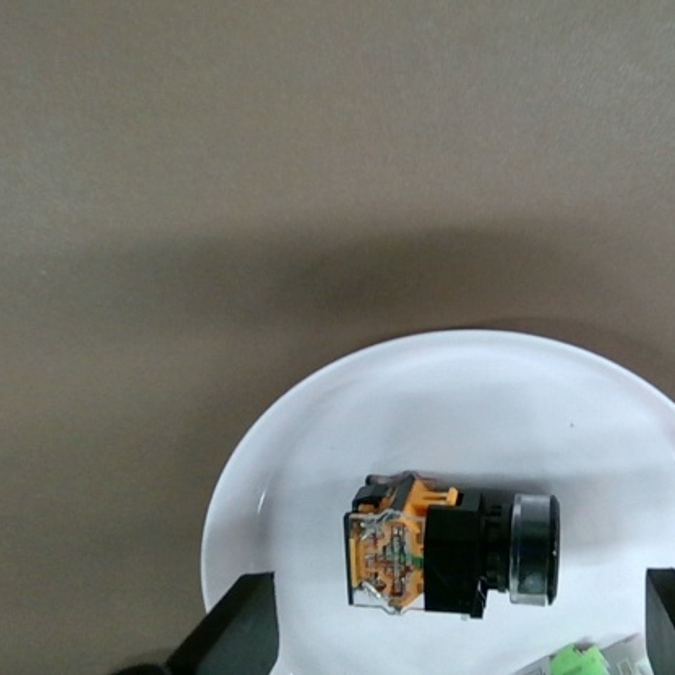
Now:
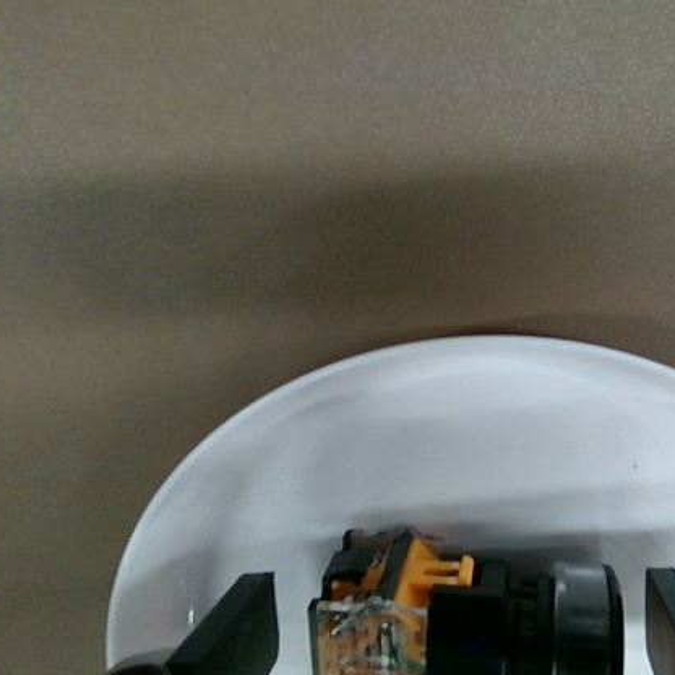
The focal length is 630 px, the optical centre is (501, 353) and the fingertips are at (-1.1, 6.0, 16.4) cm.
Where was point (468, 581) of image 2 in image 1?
[453, 503]
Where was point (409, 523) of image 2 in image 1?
[412, 468]
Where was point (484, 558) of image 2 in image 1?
[464, 490]
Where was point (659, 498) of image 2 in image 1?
[590, 448]
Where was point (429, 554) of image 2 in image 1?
[426, 488]
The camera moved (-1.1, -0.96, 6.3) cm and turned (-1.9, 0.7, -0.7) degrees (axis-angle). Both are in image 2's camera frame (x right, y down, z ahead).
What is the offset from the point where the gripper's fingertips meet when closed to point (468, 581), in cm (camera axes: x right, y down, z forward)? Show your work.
Match in image 1: (453, 503)
Lens distortion: small
With the camera's turn undone = (453, 503) rotated by (1.9, -0.7, 0.7) degrees = (444, 481)
Disparity in y = 481 − 581 = -100 px
Pixels from centre = 481 − 353 = 128 px
Depth = (focal length × move down − pixels from centre × move ahead) ÷ disparity = (630 × (-0.96) − 128 × 6.3) ÷ (-100) = (-604.8 − 806.4) ÷ (-100) = -1411.2 ÷ (-100) = 14.1 cm
Right of the camera = (x − centre x) × depth ÷ focal length = (468 − 501) × 14.1 ÷ 630 = -0.7 cm
Down from the camera = (y − centre y) × depth ÷ focal length = (581 − 353) × 14.1 ÷ 630 = 5.1 cm
From the fingertips = (right, down, depth) − fingertips = (-0.7, 5.1, 14.1) − (-1.1, 6.0, 16.4) = (0.4, -0.9, -2.3) cm
Would the fingertips close on that exact spot? maybe
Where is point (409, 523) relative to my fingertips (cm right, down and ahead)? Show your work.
Match in image 1: (412, 468)
Lens distortion: small
With the camera's turn undone = (412, 468) rotated by (1.9, -0.7, 0.7) degrees = (403, 446)
Disparity in y = 446 − 523 = -77 px
Pixels from centre = 446 − 353 = 93 px
Depth = (focal length × move down − pixels from centre × move ahead) ÷ disparity = (630 × (-0.96) − 93 × 6.3) ÷ (-77) = (-604.8 − 585.9) ÷ (-77) = -1190.7 ÷ (-77) = 15.5 cm
Right of the camera = (x − centre x) × depth ÷ focal length = (409 − 501) × 15.5 ÷ 630 = -2.3 cm
Down from the camera = (y − centre y) × depth ÷ focal length = (523 − 353) × 15.5 ÷ 630 = 4.2 cm
From the fingertips = (right, down, depth) − fingertips = (-2.3, 4.2, 15.5) − (-1.1, 6.0, 16.4) = (-1.2, -1.8, -0.9) cm
Would the fingertips close on that exact spot? no
